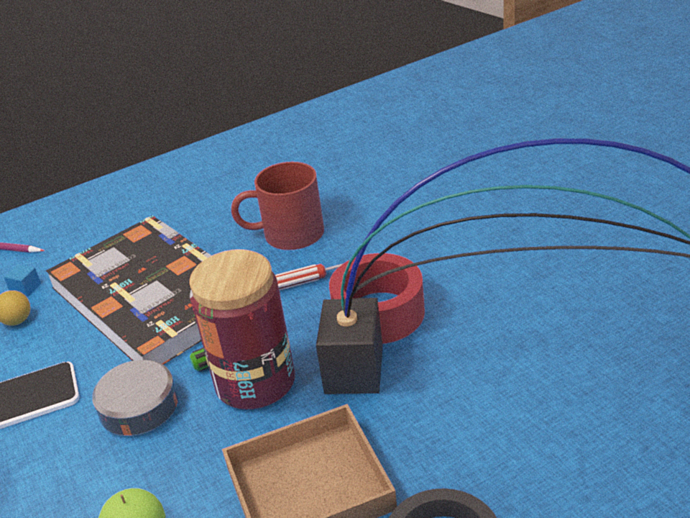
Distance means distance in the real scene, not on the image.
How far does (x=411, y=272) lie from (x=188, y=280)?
0.274 m

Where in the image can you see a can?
(135,397)

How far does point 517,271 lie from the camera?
1.087 metres

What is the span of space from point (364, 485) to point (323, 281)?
1.065ft

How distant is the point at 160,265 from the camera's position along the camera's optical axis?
3.700 feet

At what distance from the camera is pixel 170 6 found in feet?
12.989

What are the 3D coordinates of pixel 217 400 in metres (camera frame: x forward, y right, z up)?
(0.967, -0.137, -0.151)

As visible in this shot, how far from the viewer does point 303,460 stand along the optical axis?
883 millimetres

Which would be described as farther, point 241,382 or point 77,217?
point 77,217

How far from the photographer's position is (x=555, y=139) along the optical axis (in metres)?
0.833

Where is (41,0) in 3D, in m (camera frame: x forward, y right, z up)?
(4.203, -1.416, 1.205)

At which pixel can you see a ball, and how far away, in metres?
(14, 308), 1.082 metres

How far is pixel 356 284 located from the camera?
88.2 centimetres

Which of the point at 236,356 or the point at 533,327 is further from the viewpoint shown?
the point at 533,327

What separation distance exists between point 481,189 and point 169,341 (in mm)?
409

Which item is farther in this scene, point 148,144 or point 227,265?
point 148,144

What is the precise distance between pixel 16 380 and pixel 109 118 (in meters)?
2.260

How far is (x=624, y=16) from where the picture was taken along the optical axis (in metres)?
1.647

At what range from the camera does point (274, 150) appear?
138.9 centimetres
